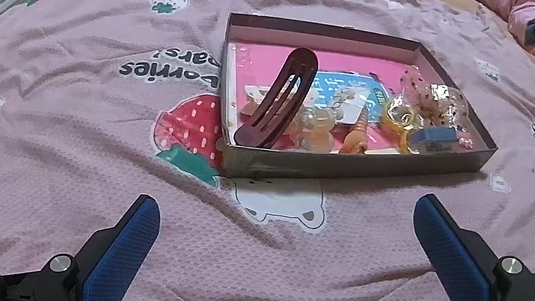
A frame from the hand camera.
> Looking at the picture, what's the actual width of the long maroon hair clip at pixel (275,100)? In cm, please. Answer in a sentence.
A gripper closing on the long maroon hair clip at pixel (275,100) needs an opening of about 3.2 cm.
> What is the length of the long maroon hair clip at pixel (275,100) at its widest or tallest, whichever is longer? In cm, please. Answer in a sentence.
The estimated length of the long maroon hair clip at pixel (275,100) is 10.0 cm.
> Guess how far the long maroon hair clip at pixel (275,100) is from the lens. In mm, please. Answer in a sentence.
The long maroon hair clip at pixel (275,100) has a depth from the camera of 274 mm.
